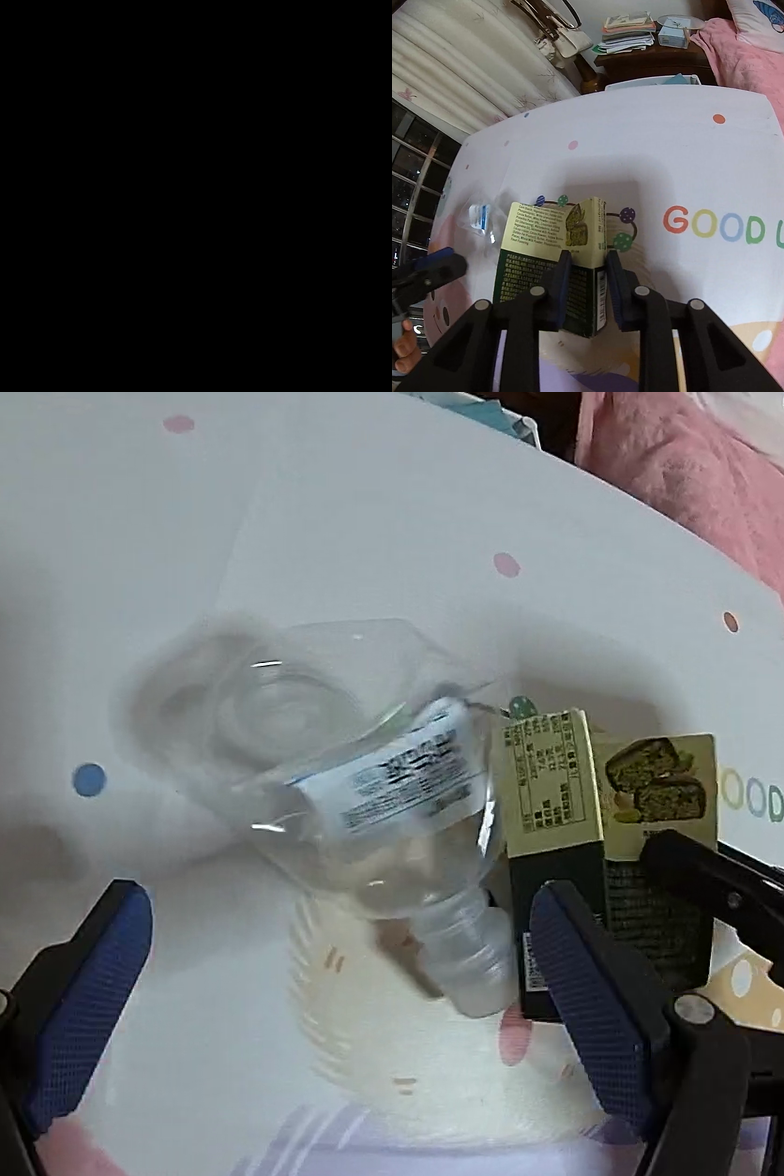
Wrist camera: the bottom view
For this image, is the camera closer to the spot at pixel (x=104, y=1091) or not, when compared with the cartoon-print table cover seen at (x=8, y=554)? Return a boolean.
true
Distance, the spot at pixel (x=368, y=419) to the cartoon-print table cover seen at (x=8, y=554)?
about 16.3 cm
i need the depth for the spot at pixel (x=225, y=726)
about 17.1 cm
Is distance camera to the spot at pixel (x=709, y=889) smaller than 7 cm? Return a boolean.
false
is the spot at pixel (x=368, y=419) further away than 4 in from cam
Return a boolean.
true
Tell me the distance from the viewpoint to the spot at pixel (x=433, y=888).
about 15.7 cm
